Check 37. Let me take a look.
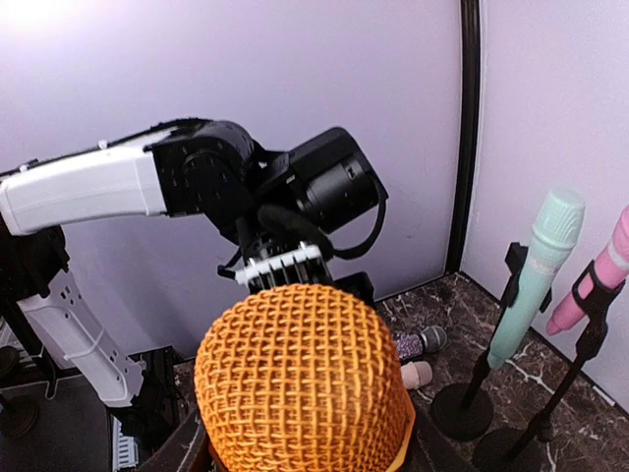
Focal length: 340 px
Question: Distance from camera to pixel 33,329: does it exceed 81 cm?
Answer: No

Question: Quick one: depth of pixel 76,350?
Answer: 31.9 cm

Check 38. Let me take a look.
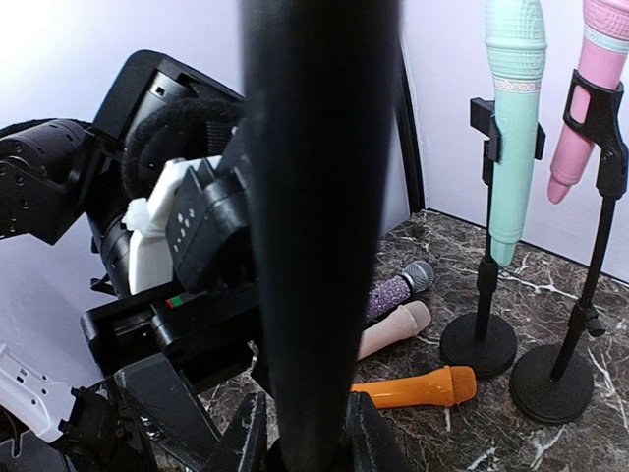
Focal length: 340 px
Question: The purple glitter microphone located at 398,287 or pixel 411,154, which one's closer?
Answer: The purple glitter microphone located at 398,287

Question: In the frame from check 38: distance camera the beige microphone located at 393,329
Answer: 43.5 cm

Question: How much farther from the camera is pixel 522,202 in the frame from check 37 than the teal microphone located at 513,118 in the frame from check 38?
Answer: 39.7 cm

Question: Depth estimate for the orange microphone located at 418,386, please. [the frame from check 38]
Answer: 34.6 cm

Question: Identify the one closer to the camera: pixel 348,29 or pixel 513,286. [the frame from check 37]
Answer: Pixel 513,286

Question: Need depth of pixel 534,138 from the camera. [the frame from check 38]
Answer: 20.1 cm

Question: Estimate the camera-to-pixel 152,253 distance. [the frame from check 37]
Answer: 55.3 cm

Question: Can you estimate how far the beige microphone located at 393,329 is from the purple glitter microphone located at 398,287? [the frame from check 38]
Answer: 8.1 cm

